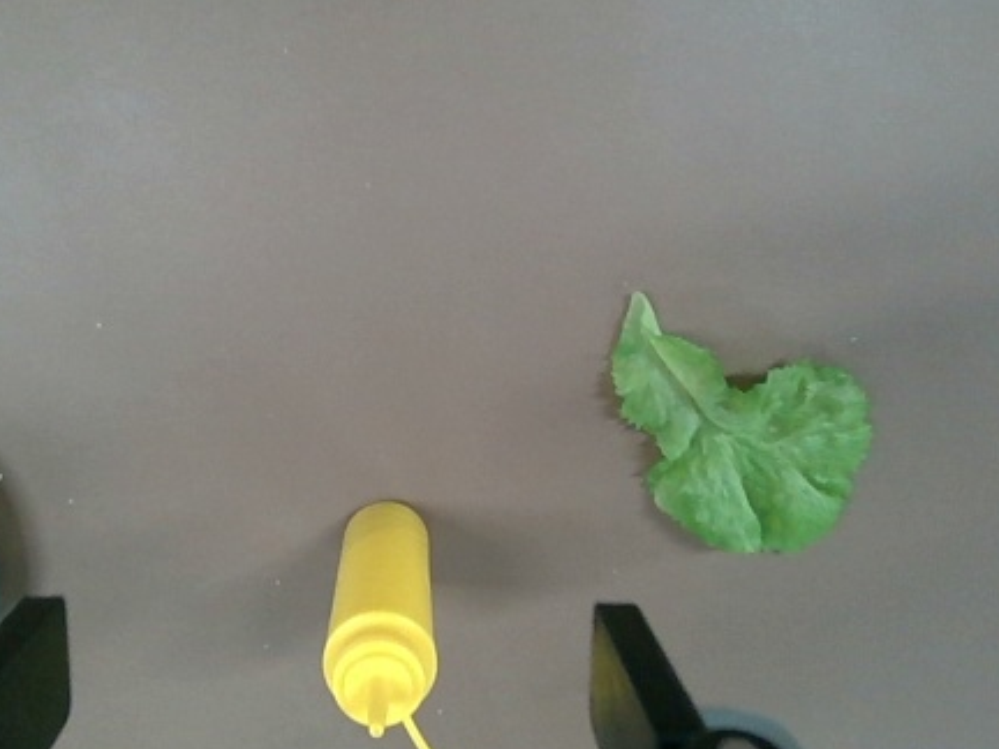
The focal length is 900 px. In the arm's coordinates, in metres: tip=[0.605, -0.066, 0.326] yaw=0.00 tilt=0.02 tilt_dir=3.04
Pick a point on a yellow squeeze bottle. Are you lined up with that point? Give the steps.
Yellow squeeze bottle: pixel (378, 650)
Where the gripper would land: (381, 338)
Gap right in the image ≈ 0.000 m
Gap up in the image ≈ -0.105 m
Image right, in the arm's axes = (cos(yaw), sin(yaw)) = (cos(0.00), sin(0.00)) = (1.000, 0.000)
Image up, in the arm's axes = (-sin(yaw), cos(yaw)) = (0.000, 1.000)
Move = gap right × image right + gap up × image up = 0.000 × (1.000, 0.000) + (-0.105) × (0.000, 1.000) = (0.000, -0.105) m
Goal = tip + move = (0.605, -0.066) + (0.000, -0.105) = (0.605, -0.171) m
Distance to move = √(0.000² + (-0.105)²) = 0.105 m
Lined up (within 0.02 m)? 0.105 ≥ 0.02, so no
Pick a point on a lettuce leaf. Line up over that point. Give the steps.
Lettuce leaf: pixel (757, 468)
Where the gripper would land: (381, 338)
Gap right in the image ≈ 0.205 m
Gap up in the image ≈ -0.073 m
Image right, in the arm's axes = (cos(yaw), sin(yaw)) = (cos(0.00), sin(0.00)) = (1.000, 0.000)
Image up, in the arm's axes = (-sin(yaw), cos(yaw)) = (0.000, 1.000)
Move = gap right × image right + gap up × image up = 0.205 × (1.000, 0.000) + (-0.073) × (0.000, 1.000) = (0.205, -0.073) m
Goal = tip + move = (0.605, -0.066) + (0.205, -0.073) = (0.810, -0.139) m
Distance to move = √(0.205² + (-0.073)²) = 0.218 m
Lined up already (within 0.02 m)? 0.218 ≥ 0.02, so no
